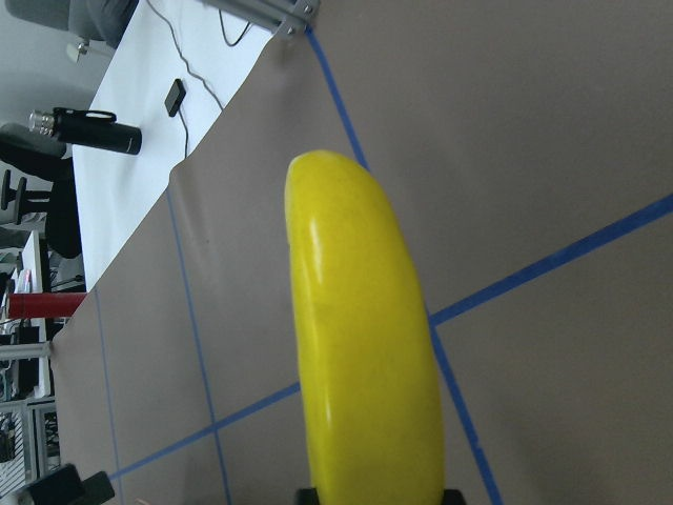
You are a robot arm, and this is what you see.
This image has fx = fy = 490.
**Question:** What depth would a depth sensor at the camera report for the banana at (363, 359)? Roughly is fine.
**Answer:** 113 mm.

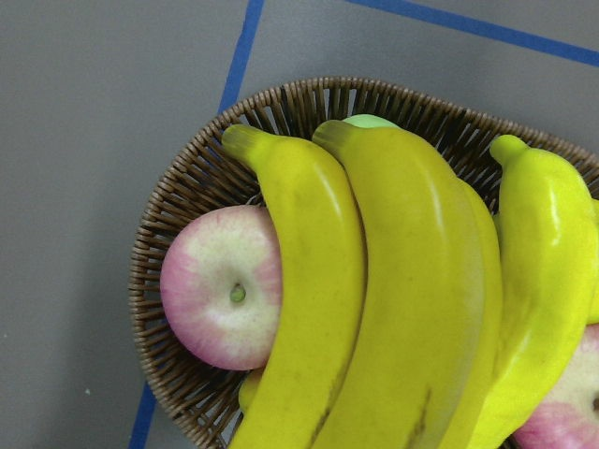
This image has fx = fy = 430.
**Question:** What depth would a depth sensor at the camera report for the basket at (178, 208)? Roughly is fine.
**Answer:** 246 mm.

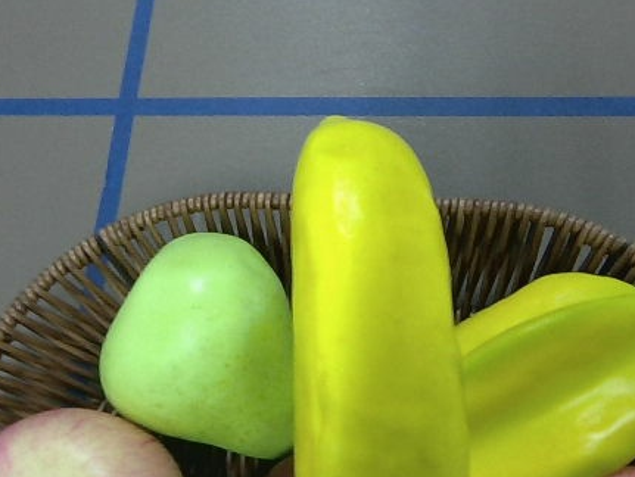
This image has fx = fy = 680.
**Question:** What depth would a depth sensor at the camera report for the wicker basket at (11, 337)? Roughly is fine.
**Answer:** 262 mm.

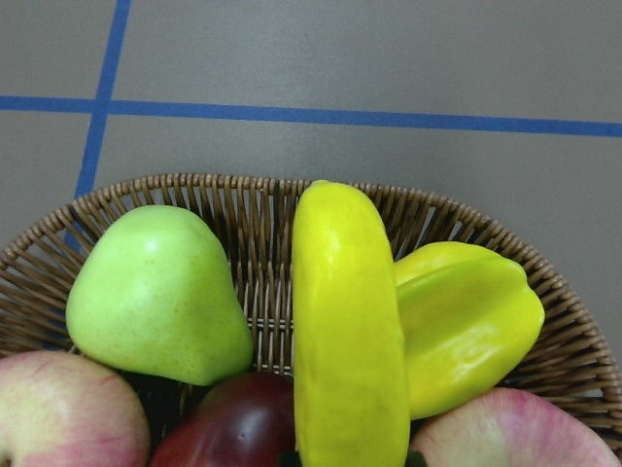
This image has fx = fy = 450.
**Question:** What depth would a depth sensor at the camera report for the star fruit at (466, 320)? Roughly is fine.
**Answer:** 172 mm.

